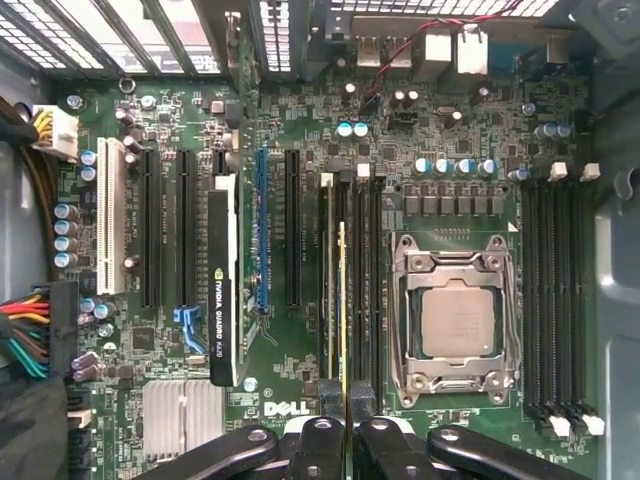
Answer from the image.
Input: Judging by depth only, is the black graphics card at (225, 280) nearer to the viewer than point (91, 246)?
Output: yes
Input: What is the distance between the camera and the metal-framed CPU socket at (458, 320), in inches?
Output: 9.1 in
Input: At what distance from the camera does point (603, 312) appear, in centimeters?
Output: 23.8 cm
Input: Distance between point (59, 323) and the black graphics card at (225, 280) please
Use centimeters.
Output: 11.1 cm
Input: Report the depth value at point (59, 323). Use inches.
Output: 8.1 in
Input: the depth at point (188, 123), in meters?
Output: 0.231 m
